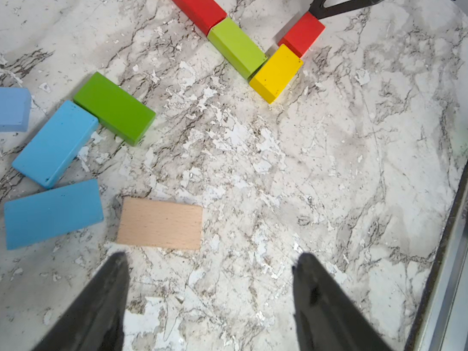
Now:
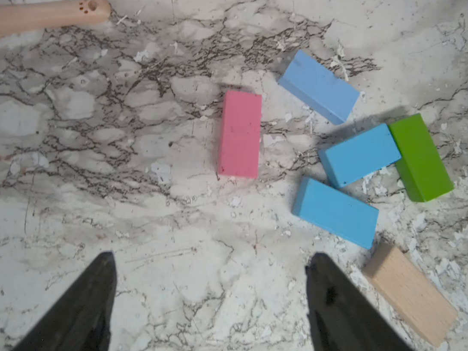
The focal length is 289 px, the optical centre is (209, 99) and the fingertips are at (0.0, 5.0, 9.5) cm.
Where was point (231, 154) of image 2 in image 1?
out of view
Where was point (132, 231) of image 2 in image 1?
out of view
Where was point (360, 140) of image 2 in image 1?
[47, 131]
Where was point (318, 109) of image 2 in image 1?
out of view
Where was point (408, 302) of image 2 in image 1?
[158, 233]
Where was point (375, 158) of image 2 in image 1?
[70, 136]
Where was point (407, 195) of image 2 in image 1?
[129, 145]
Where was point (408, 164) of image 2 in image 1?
[106, 121]
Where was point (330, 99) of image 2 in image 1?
out of view
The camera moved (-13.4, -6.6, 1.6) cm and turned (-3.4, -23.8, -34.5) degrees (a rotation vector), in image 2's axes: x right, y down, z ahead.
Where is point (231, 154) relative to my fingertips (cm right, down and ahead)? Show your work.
Match in image 1: out of view, so can't triangulate
Estimated depth ≈ 21.3 cm
Right of the camera ≈ 1.6 cm
Down from the camera ≈ 3.7 cm
Offset = (right, down, depth) - fingertips = (1.6, 3.7, 21.3) - (0.0, 5.0, 9.5) = (1.6, -1.3, 11.8) cm
Would the fingertips close on that exact spot? no
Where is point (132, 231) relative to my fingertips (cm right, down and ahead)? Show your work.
Match in image 1: out of view, so can't triangulate
Estimated depth ≈ 20.9 cm
Right of the camera ≈ -5.6 cm
Down from the camera ≈ 8.9 cm
Offset = (right, down, depth) - fingertips = (-5.6, 8.9, 20.9) - (0.0, 5.0, 9.5) = (-5.6, 3.9, 11.4) cm
Would the fingertips close on that exact spot? no
